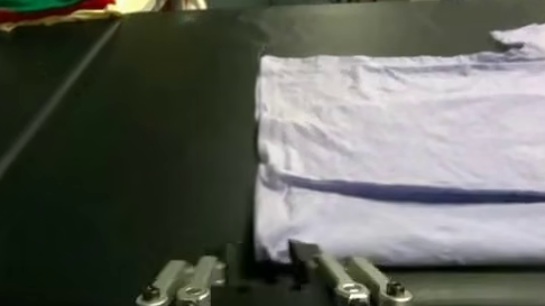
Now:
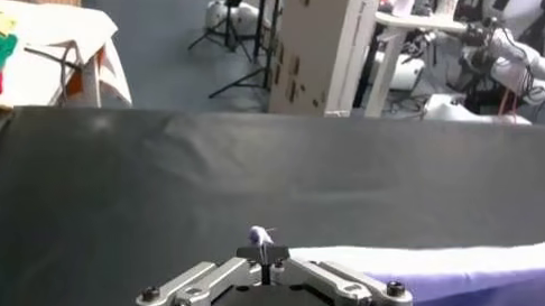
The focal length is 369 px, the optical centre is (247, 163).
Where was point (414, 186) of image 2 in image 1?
[457, 43]
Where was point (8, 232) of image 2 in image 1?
[130, 76]
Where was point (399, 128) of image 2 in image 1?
[456, 5]
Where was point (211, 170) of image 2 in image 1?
[273, 40]
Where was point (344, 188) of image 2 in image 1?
[388, 46]
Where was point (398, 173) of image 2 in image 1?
[444, 35]
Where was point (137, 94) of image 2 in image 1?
hidden
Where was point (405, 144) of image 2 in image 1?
[458, 15]
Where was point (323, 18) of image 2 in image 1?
out of view
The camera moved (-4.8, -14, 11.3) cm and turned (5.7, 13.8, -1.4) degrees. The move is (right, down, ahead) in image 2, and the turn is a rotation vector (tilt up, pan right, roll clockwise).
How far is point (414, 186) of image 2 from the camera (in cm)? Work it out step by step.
In image 1: (457, 43)
Lens distortion: small
Corrected for the turn = (457, 43) rotated by (-5.7, -13.8, 1.4) degrees = (350, 95)
Shift in y = 95 - 186 = -91 px
Pixels from centre = 95 - 163 = -68 px
Depth = (focal length × move down - pixels from centre × move ahead) / shift = (369 × (-14) - (-68) × 11.3) / (-91) = (-5166 - (-768.4)) / (-91) = -4397.6 / (-91) = 48.3 cm
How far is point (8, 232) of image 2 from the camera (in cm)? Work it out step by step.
In image 1: (130, 76)
Lens distortion: small
Corrected for the turn = (130, 76) rotated by (-5.7, -13.8, 1.4) degrees = (28, 102)
Shift in y = 102 - 232 = -130 px
Pixels from centre = 102 - 163 = -61 px
Depth = (focal length × move down - pixels from centre × move ahead) / shift = (369 × (-14) - (-61) × 11.3) / (-130) = (-5166 - (-689.3)) / (-130) = -4476.7 / (-130) = 34.4 cm
